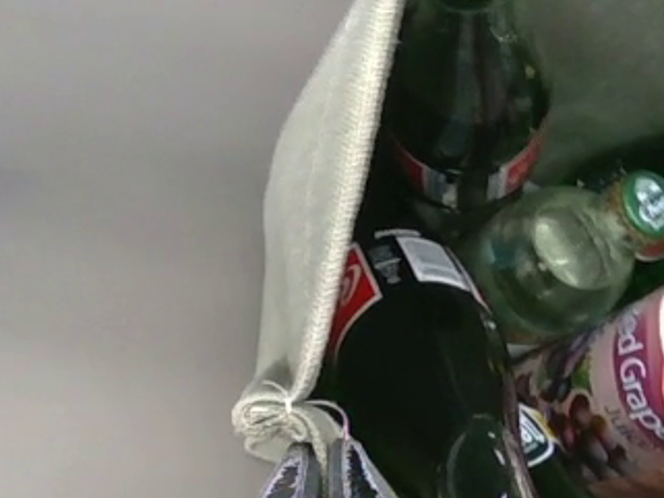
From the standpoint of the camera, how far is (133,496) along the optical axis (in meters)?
0.367

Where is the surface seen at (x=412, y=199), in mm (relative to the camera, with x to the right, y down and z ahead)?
(29, -17, 296)

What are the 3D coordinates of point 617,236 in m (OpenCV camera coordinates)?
(0.106, -0.004, 0.300)

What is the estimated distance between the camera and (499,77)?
248mm

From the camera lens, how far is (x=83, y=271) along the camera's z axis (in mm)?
406

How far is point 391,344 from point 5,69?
12.07 inches

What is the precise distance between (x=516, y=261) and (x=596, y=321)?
0.130ft

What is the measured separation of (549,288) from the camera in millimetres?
291

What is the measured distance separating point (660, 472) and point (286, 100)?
0.301 m

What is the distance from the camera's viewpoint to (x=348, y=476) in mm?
118

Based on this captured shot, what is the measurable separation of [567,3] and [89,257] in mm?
250

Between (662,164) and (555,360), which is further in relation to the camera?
(662,164)

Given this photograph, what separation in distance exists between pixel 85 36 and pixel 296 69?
0.390ft

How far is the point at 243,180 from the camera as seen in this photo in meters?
0.452

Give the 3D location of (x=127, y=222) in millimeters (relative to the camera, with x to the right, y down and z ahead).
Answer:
(-105, -13, 423)

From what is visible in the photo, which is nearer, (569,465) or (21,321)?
(569,465)

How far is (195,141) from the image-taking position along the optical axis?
0.454 meters

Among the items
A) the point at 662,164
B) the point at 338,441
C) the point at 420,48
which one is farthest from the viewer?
the point at 662,164

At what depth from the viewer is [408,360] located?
228mm

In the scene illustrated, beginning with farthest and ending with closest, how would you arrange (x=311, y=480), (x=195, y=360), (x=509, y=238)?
(x=195, y=360)
(x=509, y=238)
(x=311, y=480)

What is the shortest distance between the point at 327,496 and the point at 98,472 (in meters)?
0.286

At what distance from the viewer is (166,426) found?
38.5cm

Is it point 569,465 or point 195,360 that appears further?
point 195,360
